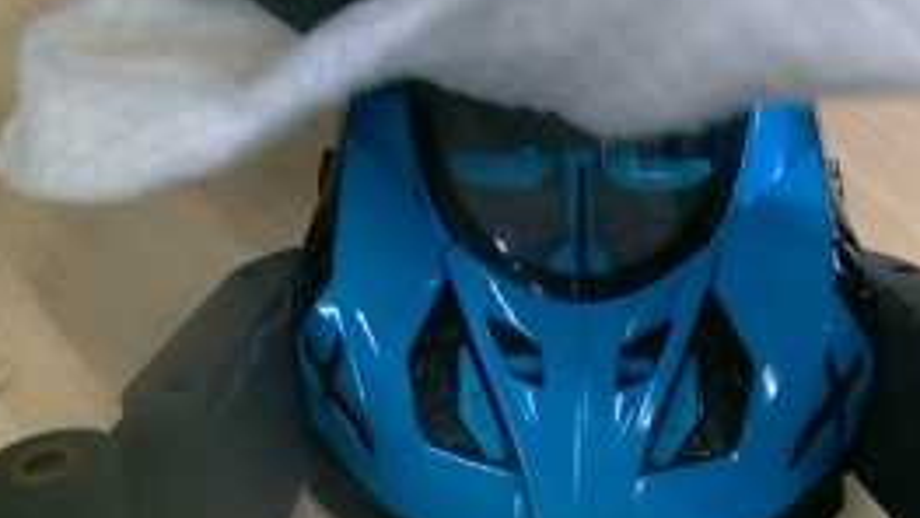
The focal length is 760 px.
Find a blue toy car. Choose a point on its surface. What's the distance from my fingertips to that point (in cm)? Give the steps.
Where the fingertips would meet: pixel (559, 295), depth ≈ 11.2 cm
Blue toy car: pixel (585, 299), depth ≈ 7.6 cm
Ahead = object depth - fingertip depth = 7.6 - 11.2 = -3.6 cm
Right of the fingertips ≈ 0.0 cm
Down from the fingertips ≈ -0.2 cm
Distance = √(ahead² + right² + down²) = √((-3.6)² + 0.0² + (-0.2)²) = 3.6 cm
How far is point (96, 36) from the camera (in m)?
0.091
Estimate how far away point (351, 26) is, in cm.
8.4
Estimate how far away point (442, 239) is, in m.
0.080
